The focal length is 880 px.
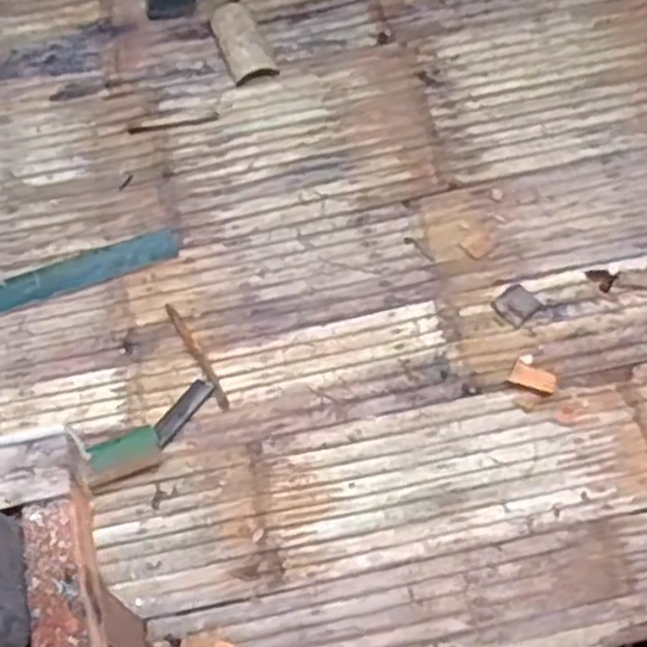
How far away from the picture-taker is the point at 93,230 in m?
1.26

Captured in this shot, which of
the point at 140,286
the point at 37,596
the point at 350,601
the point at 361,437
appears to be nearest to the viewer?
the point at 37,596

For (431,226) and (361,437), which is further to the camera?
(431,226)

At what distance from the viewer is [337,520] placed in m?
1.04

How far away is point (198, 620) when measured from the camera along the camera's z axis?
98.6cm

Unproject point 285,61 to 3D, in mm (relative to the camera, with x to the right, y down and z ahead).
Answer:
(-63, -424, 1443)

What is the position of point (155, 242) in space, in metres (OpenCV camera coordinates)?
(-0.241, -0.116, 1.251)

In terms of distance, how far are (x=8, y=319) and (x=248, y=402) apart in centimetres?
35.6

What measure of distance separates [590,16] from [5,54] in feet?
3.16

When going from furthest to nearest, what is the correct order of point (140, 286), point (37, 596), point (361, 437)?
point (140, 286)
point (361, 437)
point (37, 596)

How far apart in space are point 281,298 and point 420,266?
196 mm

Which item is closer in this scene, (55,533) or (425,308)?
(55,533)

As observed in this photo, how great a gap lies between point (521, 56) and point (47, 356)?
2.879 ft

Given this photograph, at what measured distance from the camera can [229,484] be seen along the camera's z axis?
105.9cm

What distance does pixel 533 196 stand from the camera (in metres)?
1.29

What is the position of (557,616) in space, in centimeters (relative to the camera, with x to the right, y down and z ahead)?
(26.0, 32.8, 98.4)

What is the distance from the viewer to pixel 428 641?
0.97m

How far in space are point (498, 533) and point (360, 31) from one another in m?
0.86

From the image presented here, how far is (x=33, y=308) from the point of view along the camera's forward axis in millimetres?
1190

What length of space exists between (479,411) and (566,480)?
5.15 inches

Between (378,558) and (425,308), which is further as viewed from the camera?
(425,308)

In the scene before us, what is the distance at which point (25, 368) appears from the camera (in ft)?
3.76

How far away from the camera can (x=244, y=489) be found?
1.06 metres
